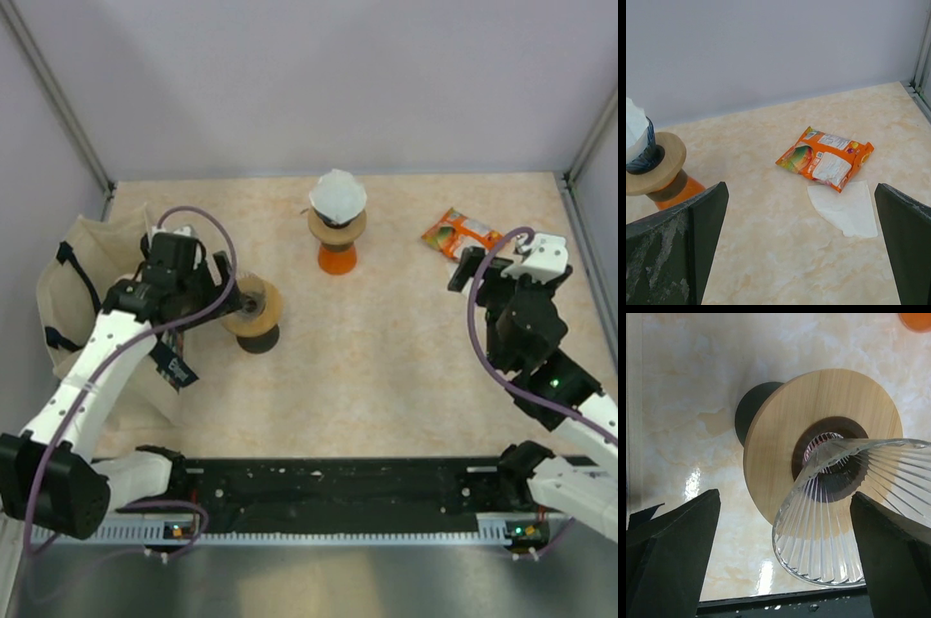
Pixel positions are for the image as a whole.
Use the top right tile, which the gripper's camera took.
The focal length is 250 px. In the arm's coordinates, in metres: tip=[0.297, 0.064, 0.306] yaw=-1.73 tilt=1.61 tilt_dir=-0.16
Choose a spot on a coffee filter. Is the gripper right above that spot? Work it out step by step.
Coffee filter: at (845, 206)
Spot straight below the gripper: (830, 300)
Offset right in the picture: about 0.036 m
Offset up in the picture: about 0.148 m
Picture right, in the arm's axes = (cos(yaw), sin(yaw)) = (cos(-1.73), sin(-1.73)) = (-0.159, -0.987)
Picture up, in the arm's axes = (-sin(yaw), cos(yaw)) = (0.987, -0.159)
Move = offset right * picture right + offset up * picture up = 0.036 * (-0.159, -0.987) + 0.148 * (0.987, -0.159) = (0.140, -0.059) m
Target = tip + move = (0.297, 0.064) + (0.140, -0.059) = (0.437, 0.005) m
Length of the move = sqrt(0.140^2 + (-0.059)^2) = 0.152 m
Lined up (within 0.02 m)? 0.152 >= 0.02, so no
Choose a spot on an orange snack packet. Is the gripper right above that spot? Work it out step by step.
Orange snack packet: at (825, 159)
Spot straight below the gripper: (830, 300)
Offset right in the picture: about 0.008 m
Offset up in the picture: about 0.237 m
Picture right, in the arm's axes = (cos(yaw), sin(yaw)) = (cos(-1.73), sin(-1.73)) = (-0.159, -0.987)
Picture up, in the arm's axes = (-sin(yaw), cos(yaw)) = (0.987, -0.159)
Move = offset right * picture right + offset up * picture up = 0.008 * (-0.159, -0.987) + 0.237 * (0.987, -0.159) = (0.233, -0.046) m
Target = tip + move = (0.297, 0.064) + (0.233, -0.046) = (0.530, 0.018) m
Length of the move = sqrt(0.233^2 + (-0.046)^2) = 0.237 m
Lined up (within 0.02 m)? 0.237 >= 0.02, so no
